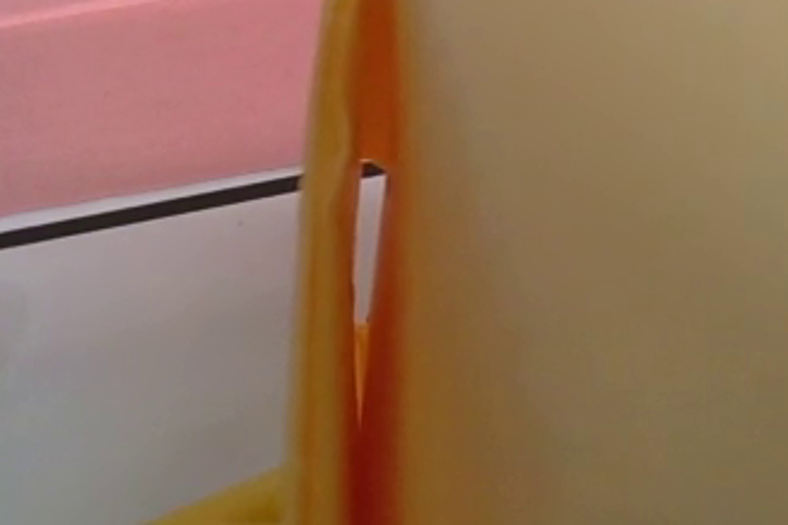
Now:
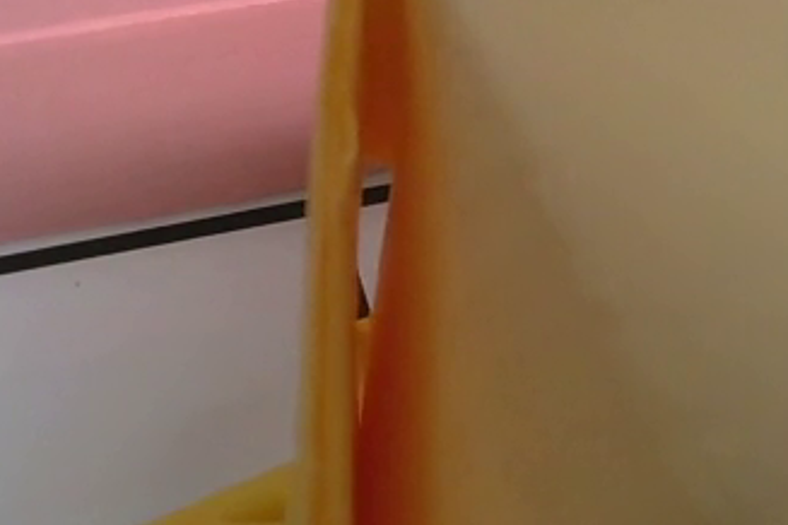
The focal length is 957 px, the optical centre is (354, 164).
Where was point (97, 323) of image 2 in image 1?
[264, 257]
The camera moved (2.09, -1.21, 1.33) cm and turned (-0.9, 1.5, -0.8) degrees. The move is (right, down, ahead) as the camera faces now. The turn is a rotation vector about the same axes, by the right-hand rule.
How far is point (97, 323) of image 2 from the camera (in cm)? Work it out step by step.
Match in image 1: (264, 257)
Lens distortion: small
Without the rotation = (264, 257) rotated by (0.9, -1.5, 0.8) degrees = (238, 241)
Shift in x = 238 - 97 = 141 px
Pixels from centre = 238 - 354 = -116 px
Depth = (focal length * move right - pixels from centre * move ahead) / shift = (957 * 2.09 - (-116) * 1.33) / 141 = (2000.13 - (-154.28)) / 141 = 2154.41 / 141 = 15.3 cm
